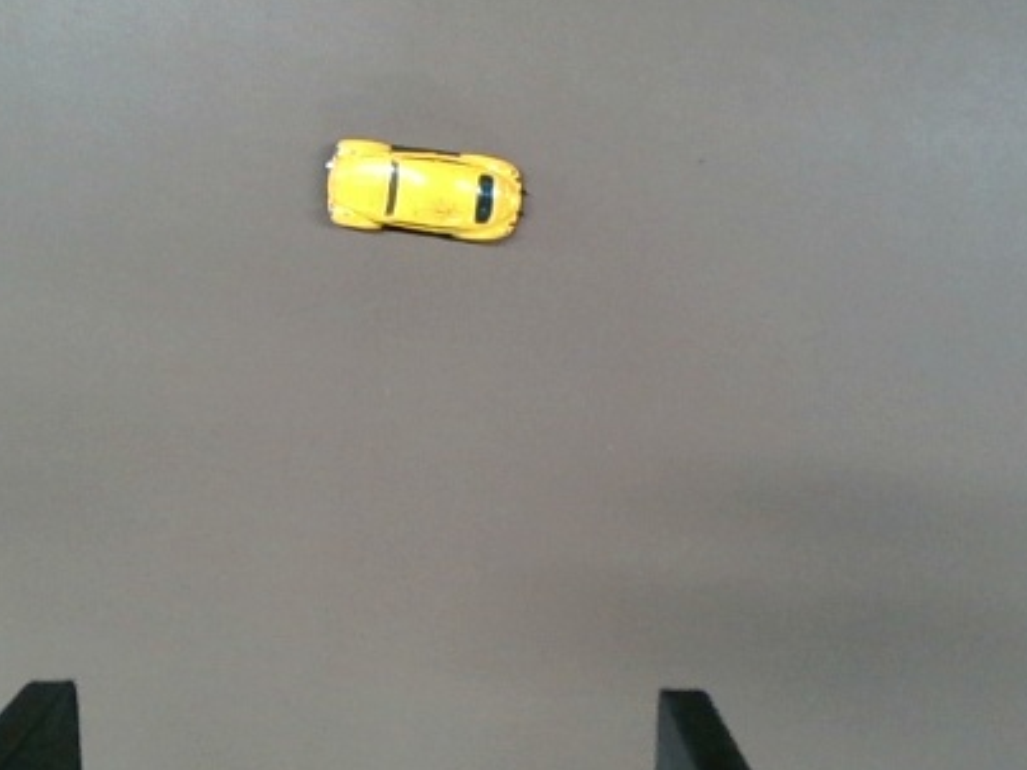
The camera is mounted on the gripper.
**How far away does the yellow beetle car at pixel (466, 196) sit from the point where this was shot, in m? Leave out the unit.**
0.522

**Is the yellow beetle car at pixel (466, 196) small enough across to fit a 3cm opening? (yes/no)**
no

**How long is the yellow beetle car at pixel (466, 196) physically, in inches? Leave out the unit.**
4.1

